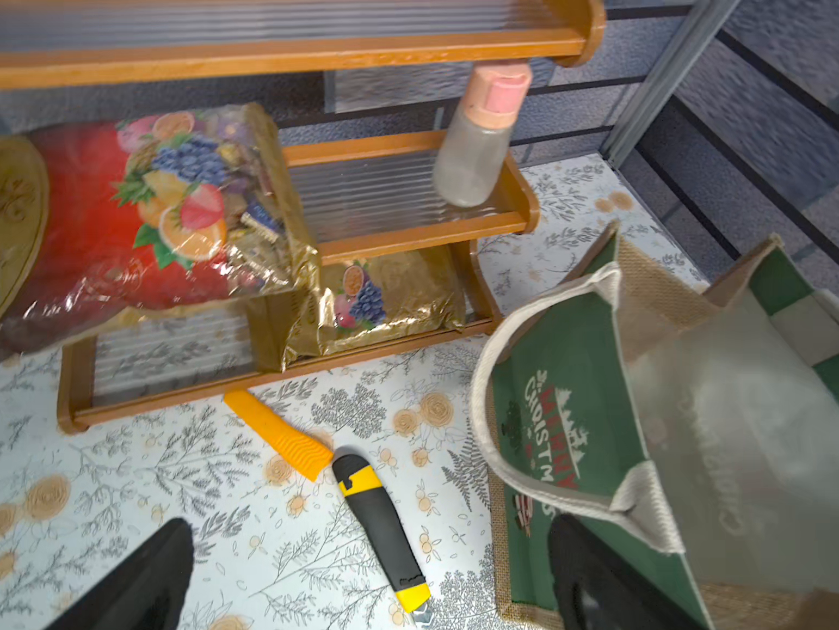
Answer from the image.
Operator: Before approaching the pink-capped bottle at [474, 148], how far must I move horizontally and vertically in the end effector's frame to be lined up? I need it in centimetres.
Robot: Shift 9.6 cm to the right and 7.2 cm up.
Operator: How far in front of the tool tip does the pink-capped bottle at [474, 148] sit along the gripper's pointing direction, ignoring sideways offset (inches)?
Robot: About 11.5 in, forward only.
